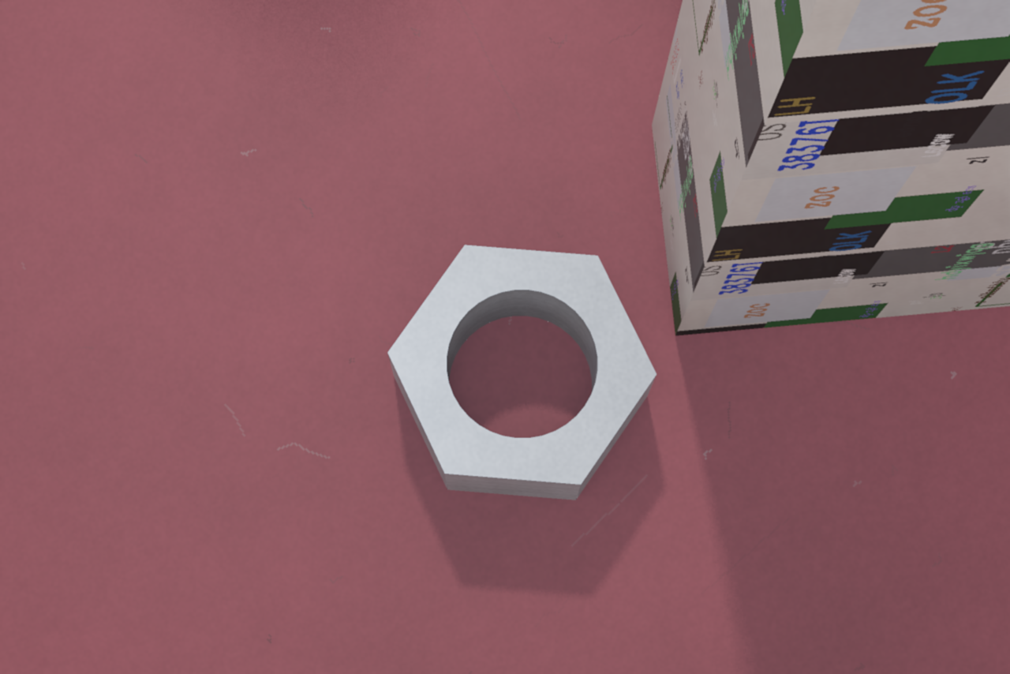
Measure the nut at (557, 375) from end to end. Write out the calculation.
Physical span ≈ 4.3 cm
Opposite edges: (390, 361), (652, 383)
Apparent span = √((652 − 390)² + (383 − 361)²) = 263 px
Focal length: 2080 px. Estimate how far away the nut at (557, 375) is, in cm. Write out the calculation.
Distance = focal length × physical span / apparent span = 2080 × 4.3 / 263 = 34.0 cm
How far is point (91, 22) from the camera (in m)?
0.375
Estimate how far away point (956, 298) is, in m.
0.354
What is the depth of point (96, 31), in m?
0.375
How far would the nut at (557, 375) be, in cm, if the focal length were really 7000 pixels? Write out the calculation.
Distance = focal length × physical span / apparent span = 7000 × 4.3 / 263 = 114.4 cm
